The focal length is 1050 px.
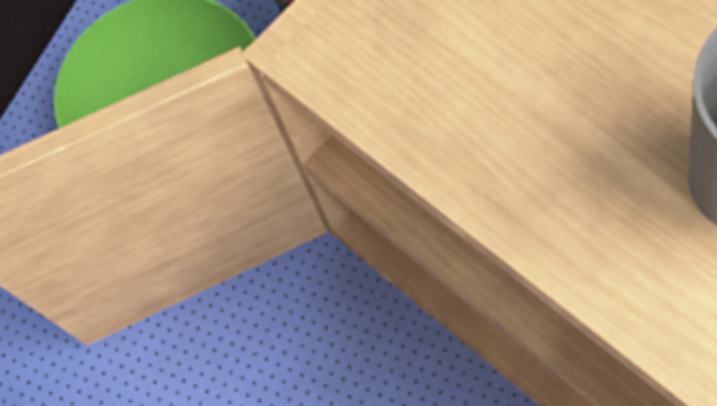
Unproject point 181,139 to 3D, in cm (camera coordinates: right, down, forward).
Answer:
(-11.2, -4.0, 67.5)

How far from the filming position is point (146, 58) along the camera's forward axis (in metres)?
0.97

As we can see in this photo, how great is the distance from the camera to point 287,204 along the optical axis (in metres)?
0.81

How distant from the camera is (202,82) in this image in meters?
0.64

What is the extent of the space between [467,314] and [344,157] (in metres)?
0.17

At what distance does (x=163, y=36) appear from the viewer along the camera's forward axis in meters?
0.97

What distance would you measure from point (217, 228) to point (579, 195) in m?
0.32

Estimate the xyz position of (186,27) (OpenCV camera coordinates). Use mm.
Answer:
(-155, -157, 969)

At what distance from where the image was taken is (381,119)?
1.995 feet

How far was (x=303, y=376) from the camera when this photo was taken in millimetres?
843

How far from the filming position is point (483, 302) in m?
0.69

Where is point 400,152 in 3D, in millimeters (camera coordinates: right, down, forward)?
(24, -29, 598)

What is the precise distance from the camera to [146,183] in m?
0.70

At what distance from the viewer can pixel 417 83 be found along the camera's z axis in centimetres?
61.4
